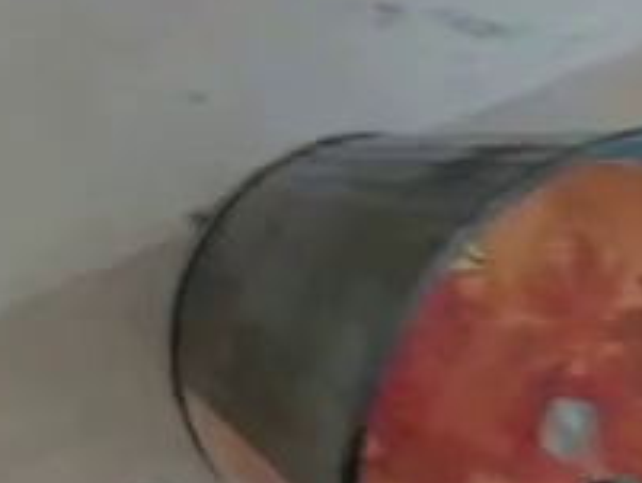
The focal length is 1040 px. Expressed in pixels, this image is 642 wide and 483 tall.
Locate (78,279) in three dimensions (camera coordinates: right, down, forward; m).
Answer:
(-0.043, 0.007, 0.180)

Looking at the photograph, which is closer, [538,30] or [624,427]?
[624,427]

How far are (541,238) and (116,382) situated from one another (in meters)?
0.090

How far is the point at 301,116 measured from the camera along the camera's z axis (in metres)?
0.191

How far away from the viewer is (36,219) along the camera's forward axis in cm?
17.7

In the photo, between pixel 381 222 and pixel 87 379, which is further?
pixel 87 379

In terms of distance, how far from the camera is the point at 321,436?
0.368 ft

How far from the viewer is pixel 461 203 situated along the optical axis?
114 mm

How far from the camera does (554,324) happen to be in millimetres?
128

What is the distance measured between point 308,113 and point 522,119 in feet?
0.145

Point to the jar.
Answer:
[550,446]

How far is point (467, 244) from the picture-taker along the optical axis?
108mm

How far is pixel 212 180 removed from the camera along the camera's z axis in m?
0.187

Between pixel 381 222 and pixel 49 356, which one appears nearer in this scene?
pixel 381 222

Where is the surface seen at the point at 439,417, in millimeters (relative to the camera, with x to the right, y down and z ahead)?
(14, 22, 125)

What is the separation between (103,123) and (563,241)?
0.087 metres

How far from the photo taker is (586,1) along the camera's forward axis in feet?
0.686

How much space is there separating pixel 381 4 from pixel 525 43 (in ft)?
0.101
